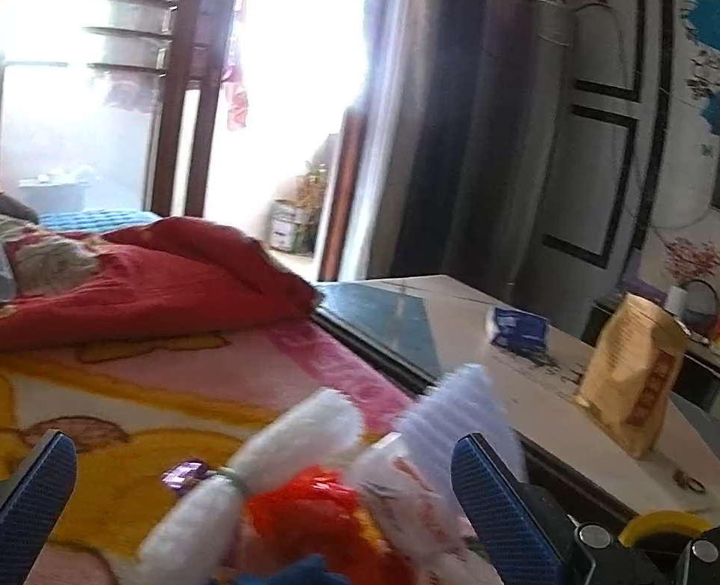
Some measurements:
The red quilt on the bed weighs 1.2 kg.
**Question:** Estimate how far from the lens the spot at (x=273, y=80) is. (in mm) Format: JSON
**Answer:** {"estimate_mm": 2330}

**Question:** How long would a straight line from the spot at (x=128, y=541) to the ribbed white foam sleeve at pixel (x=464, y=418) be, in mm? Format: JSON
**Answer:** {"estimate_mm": 201}

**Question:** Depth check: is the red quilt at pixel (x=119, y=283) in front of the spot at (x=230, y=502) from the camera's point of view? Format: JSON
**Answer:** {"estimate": false}

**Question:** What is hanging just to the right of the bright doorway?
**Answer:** It is a long curtain.

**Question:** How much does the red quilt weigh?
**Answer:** The red quilt weighs 1.2 kg.

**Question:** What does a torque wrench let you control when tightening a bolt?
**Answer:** It lets you control how much turning force is applied to the bolt.

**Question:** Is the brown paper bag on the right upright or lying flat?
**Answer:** Upright.

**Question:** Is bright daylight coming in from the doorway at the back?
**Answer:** Yes, it is very bright.

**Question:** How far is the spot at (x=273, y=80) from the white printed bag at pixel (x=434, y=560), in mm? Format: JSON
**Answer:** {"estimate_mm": 2543}

